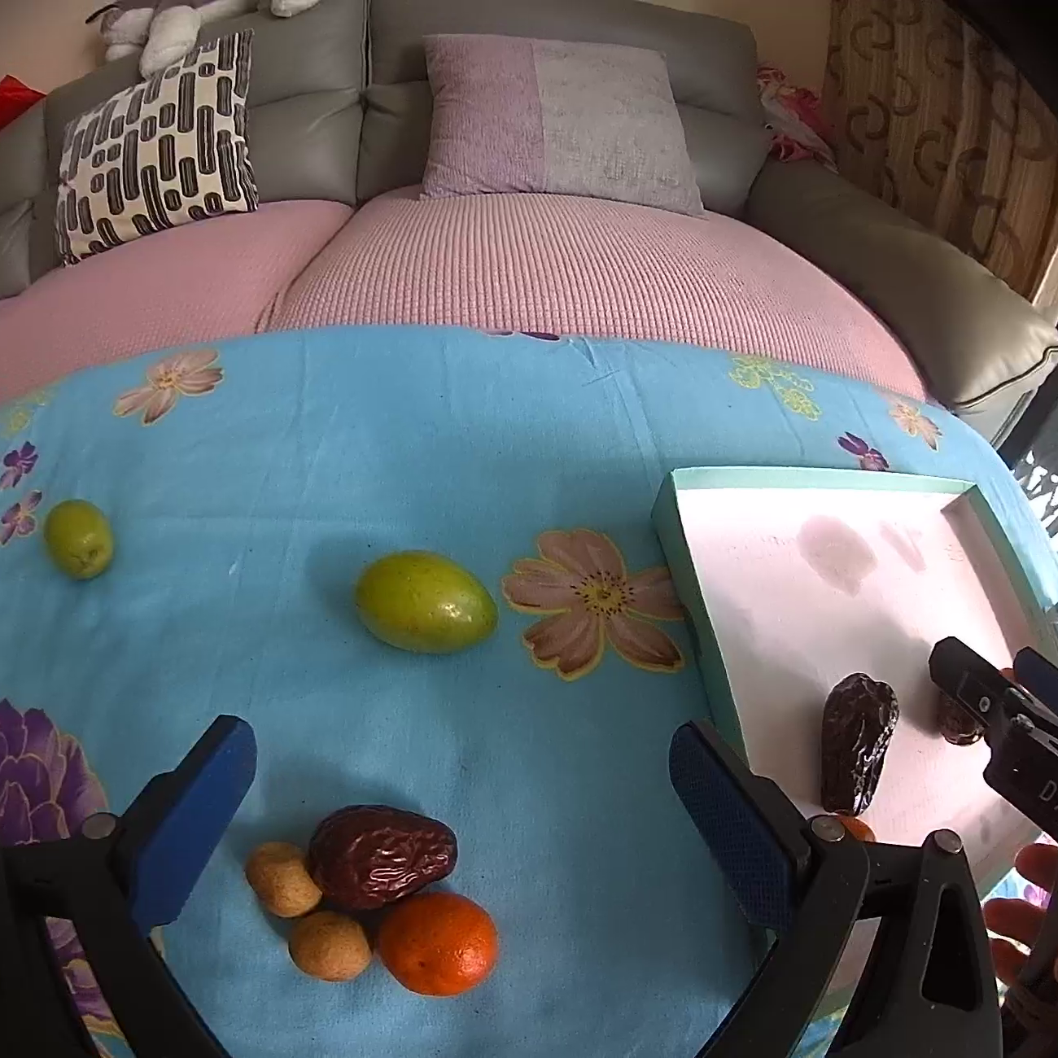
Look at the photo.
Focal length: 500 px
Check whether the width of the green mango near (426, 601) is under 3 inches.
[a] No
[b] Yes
[b] Yes
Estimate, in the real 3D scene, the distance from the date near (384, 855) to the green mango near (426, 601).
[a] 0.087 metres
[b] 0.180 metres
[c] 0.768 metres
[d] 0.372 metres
[a] 0.087 metres
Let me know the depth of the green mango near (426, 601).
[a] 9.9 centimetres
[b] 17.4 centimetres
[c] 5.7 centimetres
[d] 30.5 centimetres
[b] 17.4 centimetres
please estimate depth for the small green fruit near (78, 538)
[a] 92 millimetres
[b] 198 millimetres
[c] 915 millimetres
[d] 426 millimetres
[b] 198 millimetres
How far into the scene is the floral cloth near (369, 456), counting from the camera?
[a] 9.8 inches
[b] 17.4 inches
[a] 9.8 inches
